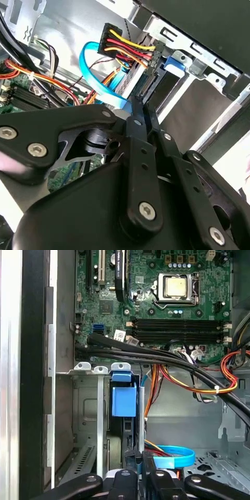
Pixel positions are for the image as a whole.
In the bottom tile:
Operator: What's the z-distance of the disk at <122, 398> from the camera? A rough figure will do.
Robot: It's about 18 cm away.
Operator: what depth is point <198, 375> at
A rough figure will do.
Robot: Looks like 26 cm.
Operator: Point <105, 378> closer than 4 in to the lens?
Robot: No.
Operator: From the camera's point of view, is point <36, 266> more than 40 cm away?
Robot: No.
